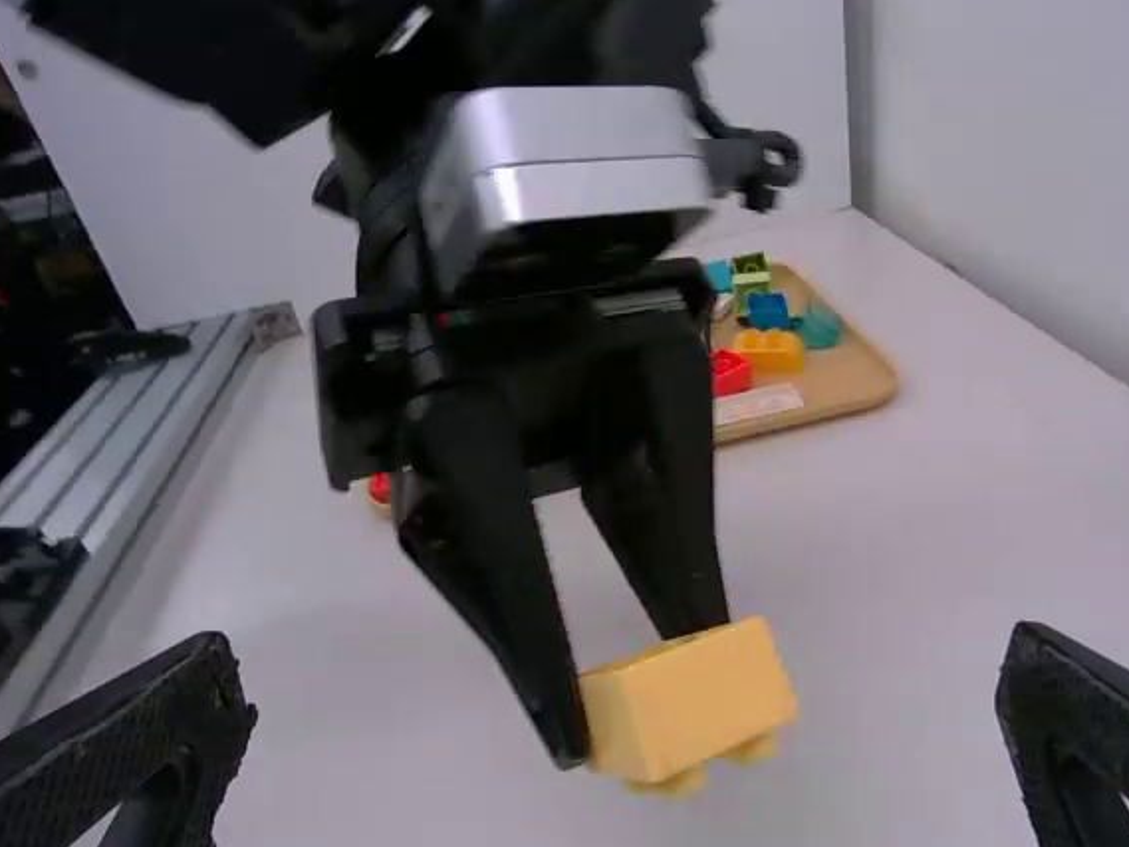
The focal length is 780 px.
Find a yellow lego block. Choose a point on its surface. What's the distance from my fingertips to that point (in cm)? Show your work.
Where the fingertips would meet: at (621, 671), depth ≈ 9.5 cm
Yellow lego block: at (691, 699), depth ≈ 13.9 cm
Forward = object depth − fingertip depth = 13.9 − 9.5 = 4.4 cm
Right of the fingertips ≈ 1.3 cm
Down from the fingertips ≈ 2.1 cm
Total distance = √(forward² + right² + down²) = √(4.4² + 1.3² + 2.1²) = 5.0 cm
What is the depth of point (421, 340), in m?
0.172
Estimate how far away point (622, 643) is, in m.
0.393
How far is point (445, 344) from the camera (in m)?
0.170
